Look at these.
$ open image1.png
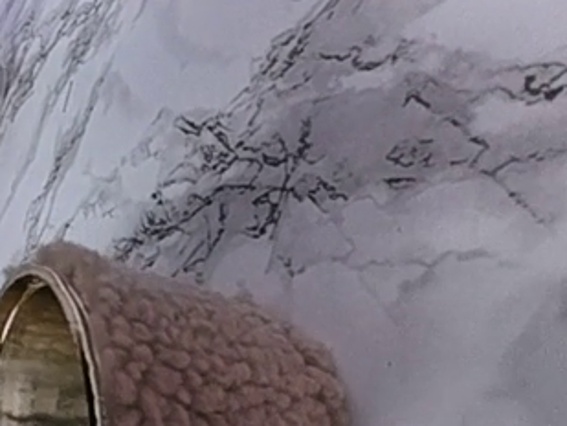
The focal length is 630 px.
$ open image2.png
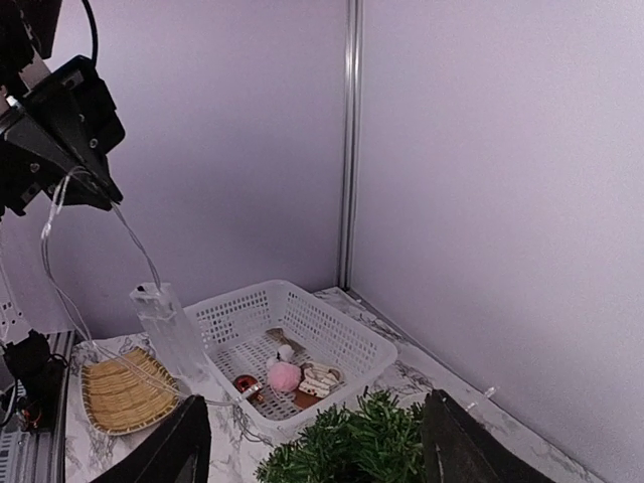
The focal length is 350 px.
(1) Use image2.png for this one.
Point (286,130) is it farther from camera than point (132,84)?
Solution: Yes
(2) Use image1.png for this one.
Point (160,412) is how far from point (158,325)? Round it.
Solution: 2 centimetres
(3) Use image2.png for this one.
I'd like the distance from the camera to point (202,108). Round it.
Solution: 68 centimetres
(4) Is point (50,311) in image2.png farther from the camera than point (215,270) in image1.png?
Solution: Yes
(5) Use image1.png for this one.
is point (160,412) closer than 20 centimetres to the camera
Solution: Yes
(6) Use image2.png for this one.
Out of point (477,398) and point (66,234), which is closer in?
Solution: Point (477,398)
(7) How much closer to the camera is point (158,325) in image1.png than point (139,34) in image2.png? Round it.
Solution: 44 centimetres
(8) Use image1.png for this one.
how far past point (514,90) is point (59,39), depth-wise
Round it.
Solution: 25 centimetres
